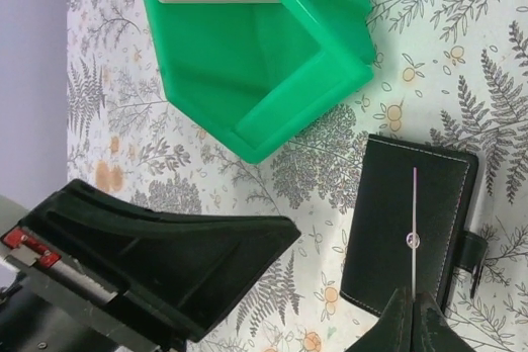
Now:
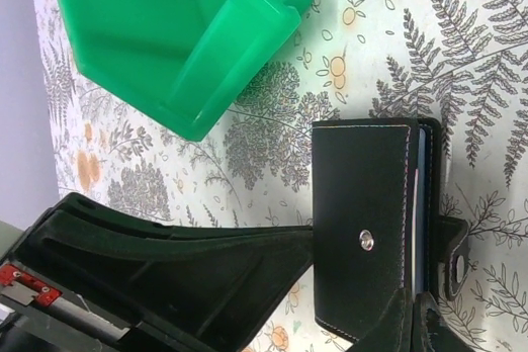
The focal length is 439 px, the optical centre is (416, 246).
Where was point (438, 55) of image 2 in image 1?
[487, 114]
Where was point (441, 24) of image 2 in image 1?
[491, 91]
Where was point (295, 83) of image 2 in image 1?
[352, 122]
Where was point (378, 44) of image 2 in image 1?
[434, 99]
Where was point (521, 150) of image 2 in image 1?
out of view
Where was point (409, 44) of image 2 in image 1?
[462, 102]
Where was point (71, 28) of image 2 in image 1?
[164, 63]
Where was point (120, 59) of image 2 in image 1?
[201, 90]
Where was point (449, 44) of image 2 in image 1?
[497, 106]
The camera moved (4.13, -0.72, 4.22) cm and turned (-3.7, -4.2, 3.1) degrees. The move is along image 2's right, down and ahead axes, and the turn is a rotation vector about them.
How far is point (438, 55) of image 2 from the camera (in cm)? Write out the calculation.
Match in image 1: (487, 114)
Lens distortion: small
With the camera's turn undone = (487, 114) rotated by (3.7, 4.2, -3.1) degrees = (514, 76)
Shift in x = 514 - 438 = 76 px
Pixels from centre = 514 - 416 = 98 px
Depth = (focal length * move right - pixels from centre * move ahead) / shift = (439 * 4.13 - 98 * 4.22) / 76 = (1813.07 - 413.56) / 76 = 1399.51 / 76 = 18.4 cm
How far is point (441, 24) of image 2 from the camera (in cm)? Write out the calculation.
Match in image 1: (491, 91)
Lens distortion: small
With the camera's turn undone = (491, 91) rotated by (3.7, 4.2, -3.1) degrees = (517, 51)
Shift in x = 517 - 441 = 76 px
Pixels from centre = 517 - 416 = 101 px
Depth = (focal length * move right - pixels from centre * move ahead) / shift = (439 * 4.13 - 101 * 4.22) / 76 = (1813.07 - 426.22) / 76 = 1386.85 / 76 = 18.2 cm
